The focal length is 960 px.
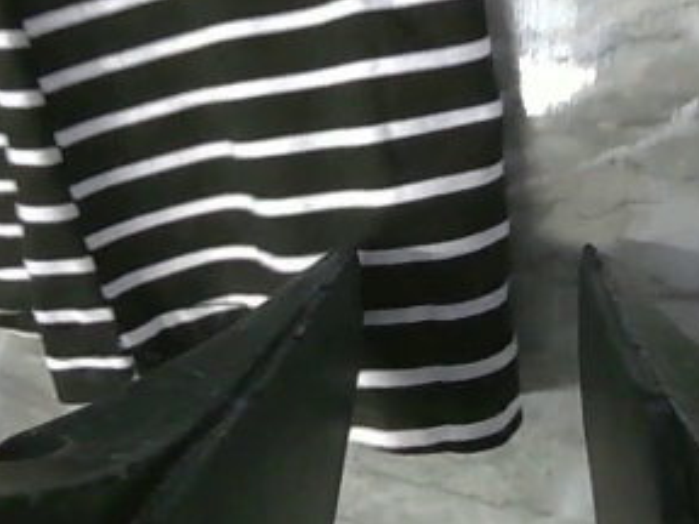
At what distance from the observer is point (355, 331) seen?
144mm

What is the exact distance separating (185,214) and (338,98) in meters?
0.04

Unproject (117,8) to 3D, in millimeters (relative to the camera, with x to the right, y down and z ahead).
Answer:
(-39, -43, 166)

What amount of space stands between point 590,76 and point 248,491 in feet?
0.26

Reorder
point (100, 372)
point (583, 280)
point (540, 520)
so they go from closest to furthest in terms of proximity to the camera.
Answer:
point (583, 280) → point (540, 520) → point (100, 372)

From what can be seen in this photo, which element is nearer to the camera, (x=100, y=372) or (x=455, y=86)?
(x=455, y=86)

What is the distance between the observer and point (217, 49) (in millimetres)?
161

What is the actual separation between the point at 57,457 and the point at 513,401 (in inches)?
3.81

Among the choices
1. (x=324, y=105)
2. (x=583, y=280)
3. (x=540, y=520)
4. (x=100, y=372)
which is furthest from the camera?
(x=100, y=372)

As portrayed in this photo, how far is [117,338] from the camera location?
192mm

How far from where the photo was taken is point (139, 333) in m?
0.19

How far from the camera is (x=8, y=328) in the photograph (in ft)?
0.76

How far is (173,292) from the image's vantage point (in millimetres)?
187

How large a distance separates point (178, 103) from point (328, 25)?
35mm

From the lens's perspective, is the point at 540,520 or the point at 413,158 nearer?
the point at 413,158

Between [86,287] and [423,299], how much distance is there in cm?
6.8

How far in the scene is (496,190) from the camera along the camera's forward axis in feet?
0.48

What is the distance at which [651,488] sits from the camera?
73 mm

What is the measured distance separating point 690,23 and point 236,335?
74 millimetres

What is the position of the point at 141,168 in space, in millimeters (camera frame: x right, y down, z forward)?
(-37, -17, 178)

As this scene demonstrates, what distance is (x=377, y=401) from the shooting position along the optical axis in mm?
167

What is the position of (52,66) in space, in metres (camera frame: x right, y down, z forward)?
(-0.052, -0.035, 0.175)
